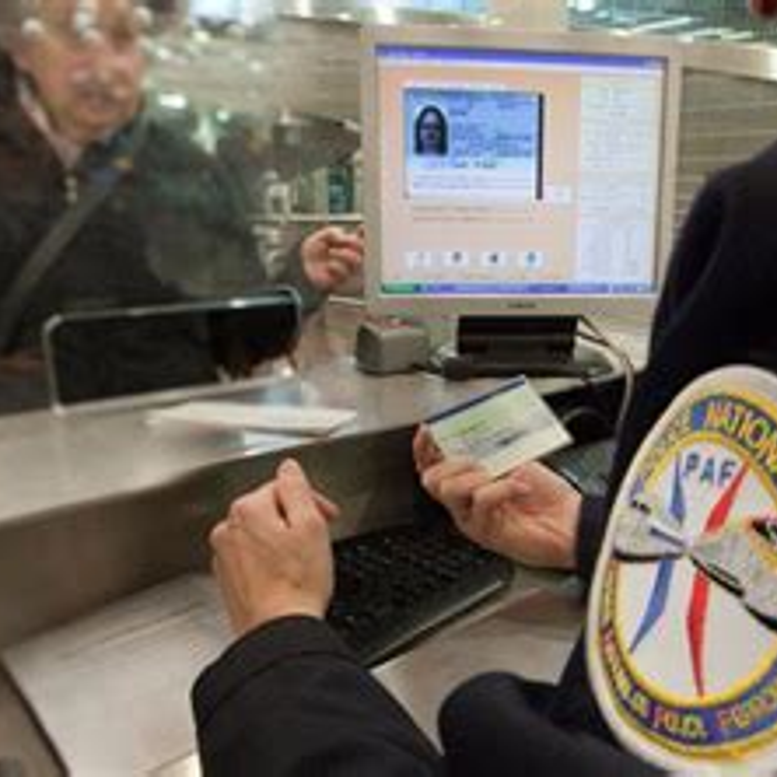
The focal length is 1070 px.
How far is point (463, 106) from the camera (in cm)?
128.7
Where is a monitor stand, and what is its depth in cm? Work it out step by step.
Position in the image: (519, 348)
Opposite edges: (439, 355), (607, 362)
Span in the image = sqrt((607 - 439)^2 + (362 - 355)^2) = 168 px
True span: about 21.8 cm
Depth = focal length * true span / span in the image = 1070 * 21.8 / 168 = 138.8 cm
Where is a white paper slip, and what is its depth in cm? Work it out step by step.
Position in the image: (257, 418)
Opposite edges: (148, 414), (351, 418)
Span in the image = sqrt((351 - 148)^2 + (418 - 414)^2) = 203 px
True span: about 20.3 cm
Depth = focal length * true span / span in the image = 1070 * 20.3 / 203 = 107.0 cm
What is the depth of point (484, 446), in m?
0.958
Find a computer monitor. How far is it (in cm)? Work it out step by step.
Position in the image: (516, 183)
Opposite edges: (516, 33), (519, 369)
Span in the image = sqrt((519 - 516)^2 + (369 - 33)^2) = 336 px
True span: about 41.5 cm
Depth = focal length * true span / span in the image = 1070 * 41.5 / 336 = 132.2 cm
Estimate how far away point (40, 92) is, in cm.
179.6
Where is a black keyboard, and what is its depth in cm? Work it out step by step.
Position in the image: (407, 586)
Opposite edges: (327, 614), (502, 558)
Span in the image = sqrt((502 - 327)^2 + (614 - 558)^2) = 184 px
True span: about 16.3 cm
Depth = focal length * true span / span in the image = 1070 * 16.3 / 184 = 94.8 cm
